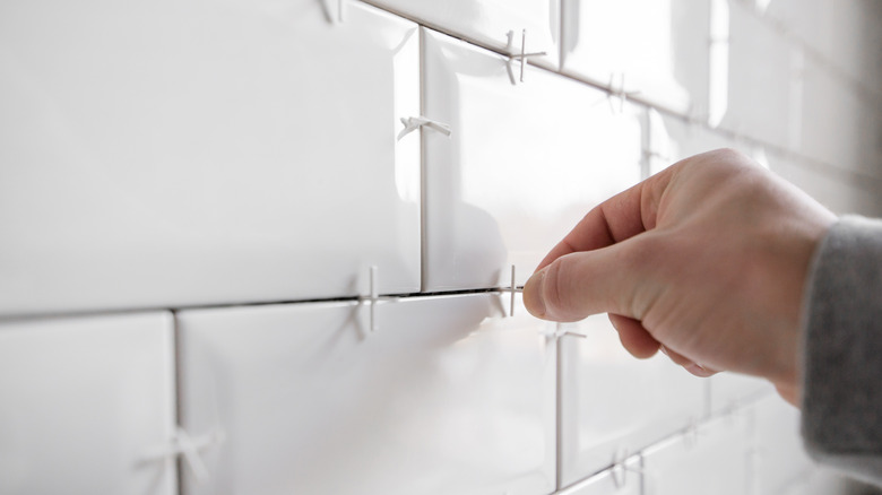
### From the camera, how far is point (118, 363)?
20.1 centimeters

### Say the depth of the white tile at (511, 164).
30.7 centimeters

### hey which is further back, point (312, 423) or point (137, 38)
point (312, 423)

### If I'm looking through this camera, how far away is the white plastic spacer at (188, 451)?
21.2 centimeters

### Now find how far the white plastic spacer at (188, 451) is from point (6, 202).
8.7 centimeters

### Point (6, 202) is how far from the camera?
18.5 centimeters

